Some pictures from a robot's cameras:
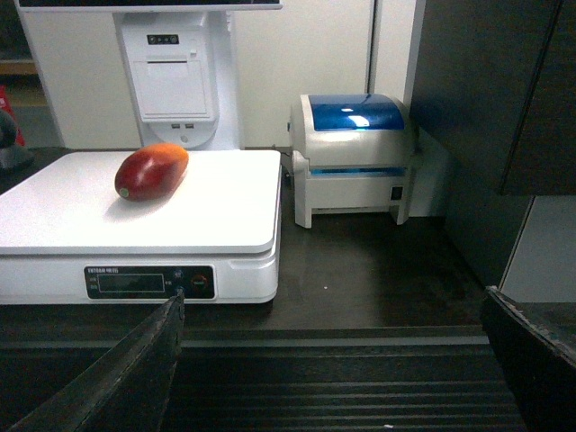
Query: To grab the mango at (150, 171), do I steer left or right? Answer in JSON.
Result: {"result": "left"}
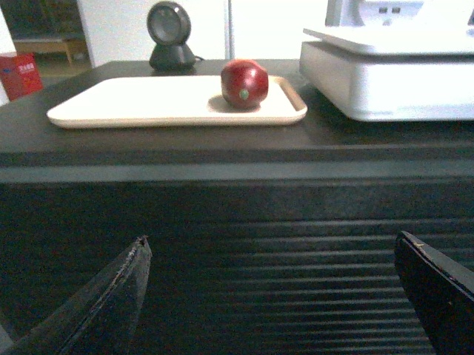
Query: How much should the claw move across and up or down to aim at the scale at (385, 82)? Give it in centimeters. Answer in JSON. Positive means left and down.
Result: {"left_cm": -12.6, "down_cm": -0.9}
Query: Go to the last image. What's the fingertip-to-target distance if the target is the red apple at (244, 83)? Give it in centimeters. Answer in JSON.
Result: {"result_cm": 29.0}
